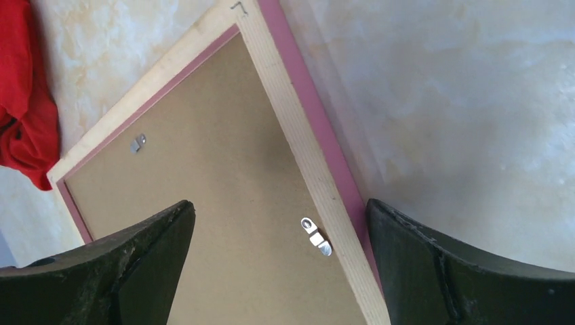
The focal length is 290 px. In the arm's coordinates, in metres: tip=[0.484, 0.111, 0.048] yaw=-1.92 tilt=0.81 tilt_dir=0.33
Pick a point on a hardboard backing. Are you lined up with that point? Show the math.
Hardboard backing: at (214, 160)
Where the gripper would land if lowered straight down: (300, 192)
Gap right in the image ≈ -0.066 m
Gap up in the image ≈ 0.009 m
Image right, in the arm's axes = (cos(yaw), sin(yaw)) = (cos(-1.92), sin(-1.92)) = (-0.342, -0.940)
Image up, in the arm's axes = (-sin(yaw), cos(yaw)) = (0.940, -0.342)
Move = gap right × image right + gap up × image up = -0.066 × (-0.342, -0.940) + 0.009 × (0.940, -0.342) = (0.031, 0.059) m
Target = tip + move = (0.484, 0.111) + (0.031, 0.059) = (0.515, 0.170) m
Distance to move = √(0.031² + 0.059²) = 0.067 m
Lined up (within 0.02 m)? 0.067 ≥ 0.02, so no
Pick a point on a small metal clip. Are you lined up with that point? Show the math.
Small metal clip: at (318, 240)
Where the gripper would land if lowered straight down: (300, 192)
Gap right in the image ≈ 0.012 m
Gap up in the image ≈ -0.028 m
Image right, in the arm's axes = (cos(yaw), sin(yaw)) = (cos(-1.92), sin(-1.92)) = (-0.342, -0.940)
Image up, in the arm's axes = (-sin(yaw), cos(yaw)) = (0.940, -0.342)
Move = gap right × image right + gap up × image up = 0.012 × (-0.342, -0.940) + (-0.028) × (0.940, -0.342) = (-0.030, -0.002) m
Target = tip + move = (0.484, 0.111) + (-0.030, -0.002) = (0.454, 0.109) m
Distance to move = √((-0.030)² + (-0.002)²) = 0.030 m
Lined up (within 0.02 m)? 0.030 ≥ 0.02, so no
